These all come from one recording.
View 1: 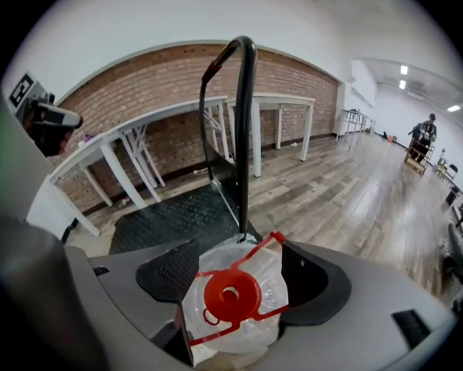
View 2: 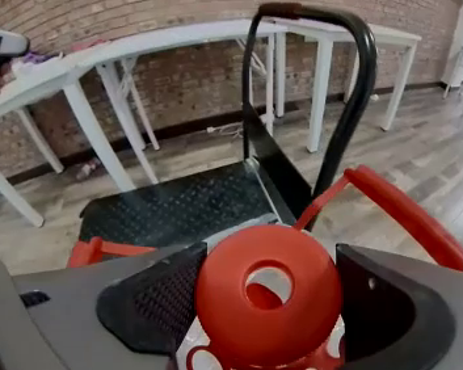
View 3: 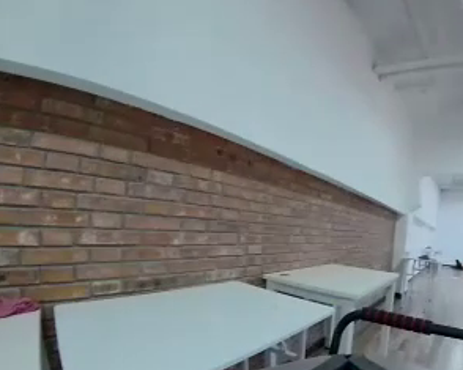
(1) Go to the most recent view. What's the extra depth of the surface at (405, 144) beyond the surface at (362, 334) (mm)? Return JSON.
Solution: {"estimate_mm": 1103}
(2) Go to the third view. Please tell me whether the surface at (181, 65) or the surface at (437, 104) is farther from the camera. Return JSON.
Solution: {"estimate": "surface at (437, 104)"}
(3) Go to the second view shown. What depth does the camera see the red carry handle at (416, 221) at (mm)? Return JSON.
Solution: {"estimate_mm": 85}
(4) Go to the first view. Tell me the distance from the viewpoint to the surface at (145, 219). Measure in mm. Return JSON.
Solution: {"estimate_mm": 645}
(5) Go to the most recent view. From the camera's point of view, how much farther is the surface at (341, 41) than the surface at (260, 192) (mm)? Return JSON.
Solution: {"estimate_mm": 350}
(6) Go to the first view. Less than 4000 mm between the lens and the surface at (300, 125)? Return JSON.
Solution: {"estimate": true}
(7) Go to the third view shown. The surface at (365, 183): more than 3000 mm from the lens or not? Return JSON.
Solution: {"estimate": false}
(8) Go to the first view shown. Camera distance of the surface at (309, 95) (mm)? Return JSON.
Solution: {"estimate_mm": 1429}
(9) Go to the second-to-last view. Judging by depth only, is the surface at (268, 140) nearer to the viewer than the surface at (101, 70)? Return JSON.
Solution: {"estimate": true}
